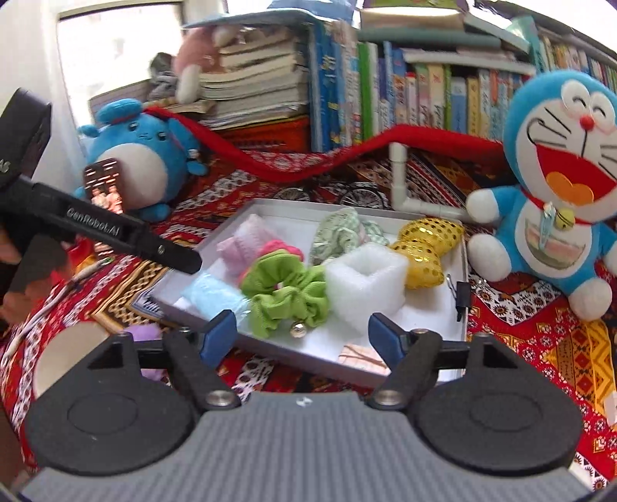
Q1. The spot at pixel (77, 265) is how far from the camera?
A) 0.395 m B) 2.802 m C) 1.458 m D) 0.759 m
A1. A

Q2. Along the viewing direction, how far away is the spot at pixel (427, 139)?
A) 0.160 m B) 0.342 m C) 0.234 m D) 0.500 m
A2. B

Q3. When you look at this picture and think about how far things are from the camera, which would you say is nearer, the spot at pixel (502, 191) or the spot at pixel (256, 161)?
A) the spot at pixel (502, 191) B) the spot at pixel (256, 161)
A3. A

